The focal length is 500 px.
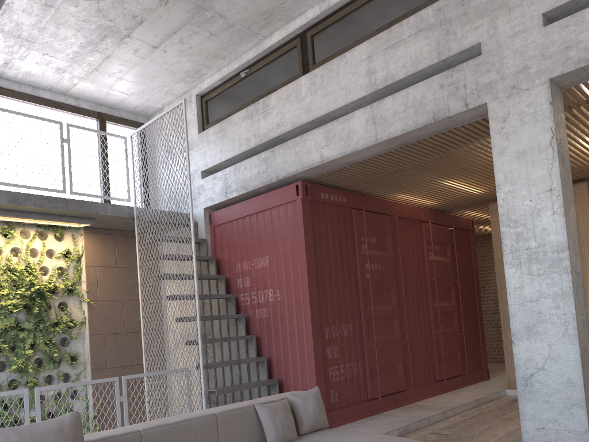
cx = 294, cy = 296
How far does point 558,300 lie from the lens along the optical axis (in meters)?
4.13

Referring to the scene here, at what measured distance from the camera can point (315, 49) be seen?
6.07 metres

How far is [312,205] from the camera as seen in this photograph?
6437 mm

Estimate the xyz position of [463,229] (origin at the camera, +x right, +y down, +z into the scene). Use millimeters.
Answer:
(3193, -1265, 9508)

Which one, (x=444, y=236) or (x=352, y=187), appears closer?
(x=352, y=187)

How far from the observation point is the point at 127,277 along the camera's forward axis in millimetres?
7800

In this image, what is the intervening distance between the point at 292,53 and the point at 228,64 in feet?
3.84

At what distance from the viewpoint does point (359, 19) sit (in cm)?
561

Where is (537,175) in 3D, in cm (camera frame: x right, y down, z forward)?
(204, -101, 422)

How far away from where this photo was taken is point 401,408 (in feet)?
23.8

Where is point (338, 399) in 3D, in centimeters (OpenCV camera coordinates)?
(56, 131, 643)

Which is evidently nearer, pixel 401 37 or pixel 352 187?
pixel 401 37

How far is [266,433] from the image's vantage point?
3.94m

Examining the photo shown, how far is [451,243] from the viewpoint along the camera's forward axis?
29.8ft

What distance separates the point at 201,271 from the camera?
7567 millimetres

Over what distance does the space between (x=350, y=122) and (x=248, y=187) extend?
180 cm

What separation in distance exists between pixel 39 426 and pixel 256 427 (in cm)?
169

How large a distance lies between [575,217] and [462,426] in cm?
302

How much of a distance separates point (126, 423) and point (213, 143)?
4.12 metres

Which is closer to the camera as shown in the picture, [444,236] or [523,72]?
[523,72]

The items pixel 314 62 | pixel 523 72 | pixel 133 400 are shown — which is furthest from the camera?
pixel 133 400

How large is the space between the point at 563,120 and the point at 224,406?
12.3 feet

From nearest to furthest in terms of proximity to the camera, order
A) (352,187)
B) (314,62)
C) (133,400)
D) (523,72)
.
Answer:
(523,72), (314,62), (352,187), (133,400)
